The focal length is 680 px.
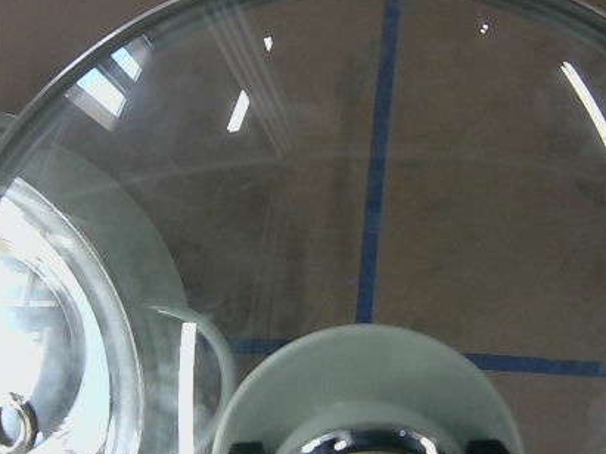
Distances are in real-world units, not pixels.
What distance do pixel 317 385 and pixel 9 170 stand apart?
0.397 feet

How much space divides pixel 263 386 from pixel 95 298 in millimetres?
112

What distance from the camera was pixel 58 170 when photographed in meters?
0.218

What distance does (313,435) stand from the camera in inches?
5.34

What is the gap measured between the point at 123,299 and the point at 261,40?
10.7cm

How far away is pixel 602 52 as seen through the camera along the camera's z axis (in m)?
0.203

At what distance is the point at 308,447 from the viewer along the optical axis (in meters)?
0.132

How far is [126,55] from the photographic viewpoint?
20.7 cm

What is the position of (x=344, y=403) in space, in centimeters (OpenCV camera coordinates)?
(0.9, 3.9, 15.0)

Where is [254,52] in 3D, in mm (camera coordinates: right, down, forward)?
(-15, -55, 215)

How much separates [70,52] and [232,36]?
239 mm

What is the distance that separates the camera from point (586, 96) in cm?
21.3

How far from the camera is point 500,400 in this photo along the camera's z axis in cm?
15.4

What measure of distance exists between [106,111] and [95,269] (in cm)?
5.9

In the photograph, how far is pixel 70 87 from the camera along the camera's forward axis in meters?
0.206

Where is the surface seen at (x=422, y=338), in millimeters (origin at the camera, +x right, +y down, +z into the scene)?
(28, 26, 157)

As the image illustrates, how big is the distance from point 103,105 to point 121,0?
0.226 metres

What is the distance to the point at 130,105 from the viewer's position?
0.215 metres
